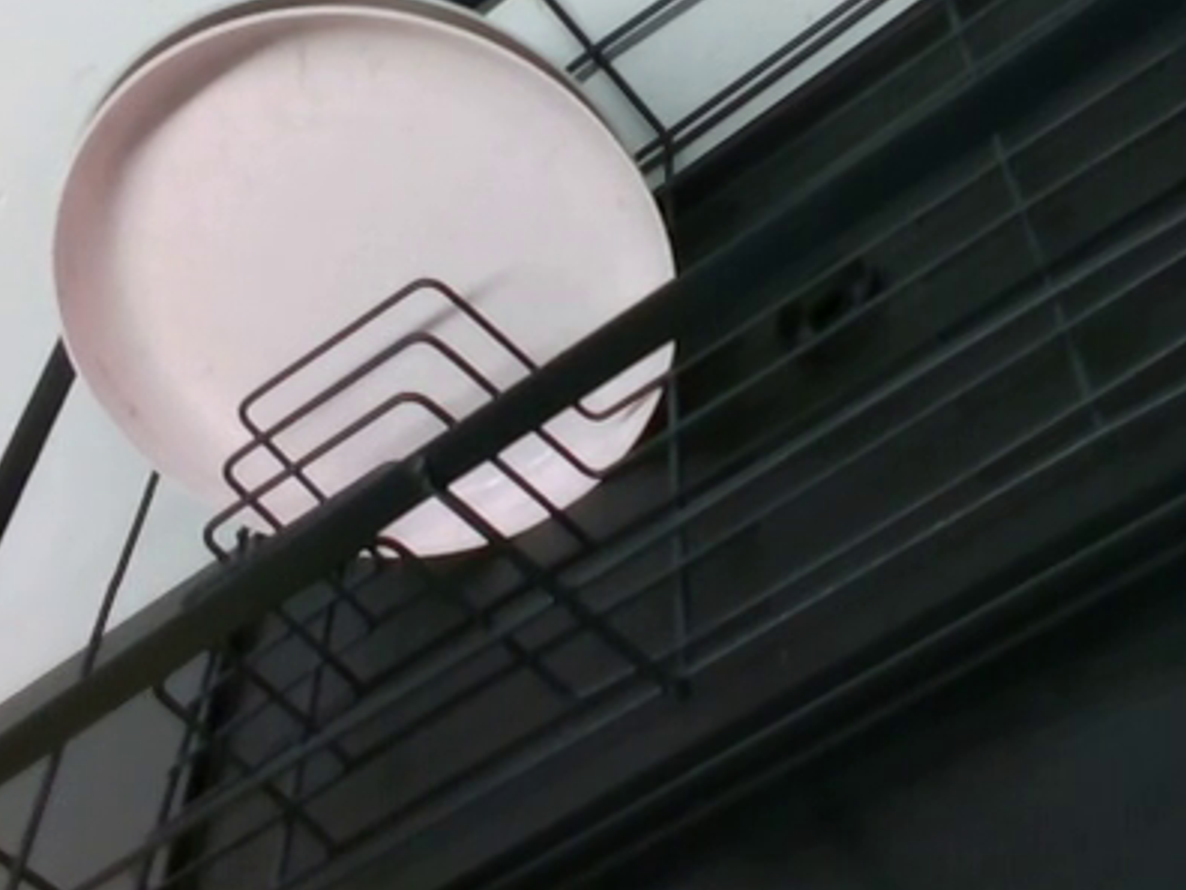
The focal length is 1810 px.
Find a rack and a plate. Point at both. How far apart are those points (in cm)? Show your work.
Rack: at (1046, 286), depth ≈ 51.0 cm
Plate: at (342, 205), depth ≈ 56.8 cm
Difference in the image plane ≈ 21.0 cm
Depth difference = 56.8 − 51.0 = 5.8 cm
Total distance = √(difference in the image plane² + depth difference²) = √(21.0² + 5.8²) = 21.8 cm
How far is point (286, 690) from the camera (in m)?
0.608
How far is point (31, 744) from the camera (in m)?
0.455
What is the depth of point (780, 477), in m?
0.526
